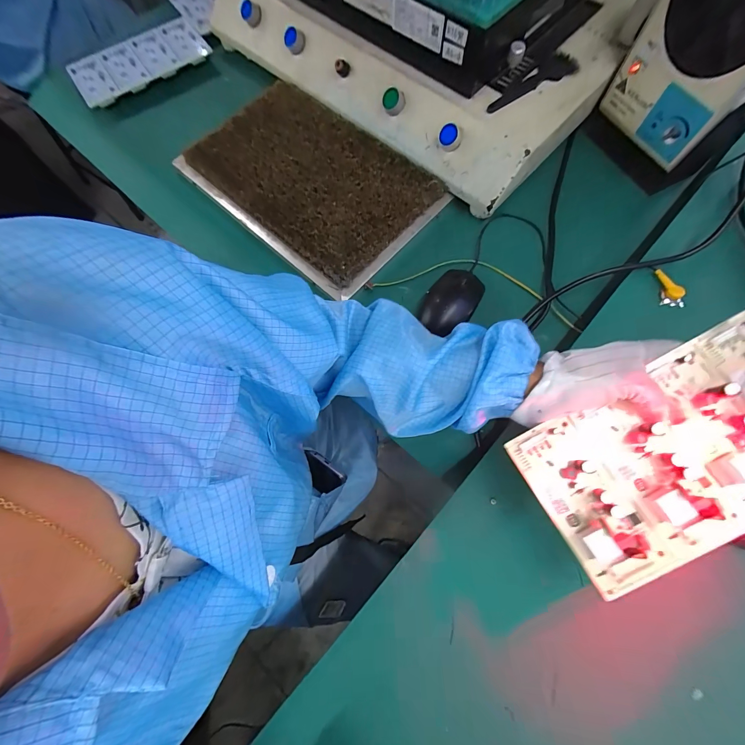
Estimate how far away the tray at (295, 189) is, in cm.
46.6
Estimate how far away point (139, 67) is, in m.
0.548
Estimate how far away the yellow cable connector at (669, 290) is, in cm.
37.4
